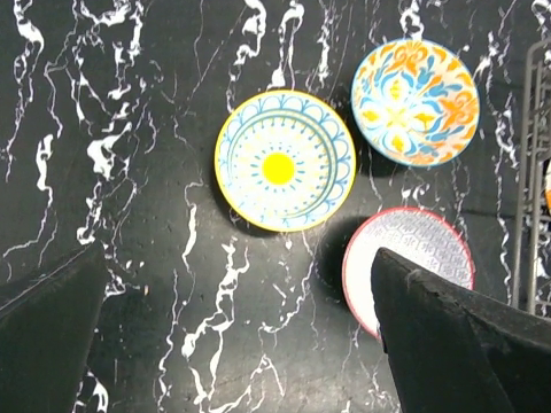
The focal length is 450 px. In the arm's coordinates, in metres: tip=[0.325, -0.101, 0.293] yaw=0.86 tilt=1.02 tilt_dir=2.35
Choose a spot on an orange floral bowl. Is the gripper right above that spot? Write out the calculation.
Orange floral bowl: at (414, 91)
Spot straight below the gripper: (202, 260)
Gap right in the image ≈ 0.208 m
Gap up in the image ≈ 0.170 m
Image right, in the arm's axes = (cos(yaw), sin(yaw)) = (cos(0.86), sin(0.86)) = (0.652, 0.758)
Image up, in the arm's axes = (-sin(yaw), cos(yaw)) = (-0.758, 0.652)
Move = gap right × image right + gap up × image up = 0.208 × (0.652, 0.758) + 0.170 × (-0.758, 0.652) = (0.007, 0.269) m
Goal = tip + move = (0.325, -0.101) + (0.007, 0.269) = (0.332, 0.168) m
Distance to move = √(0.007² + 0.269²) = 0.269 m
Lined up (within 0.02 m)? 0.269 ≥ 0.02, so no
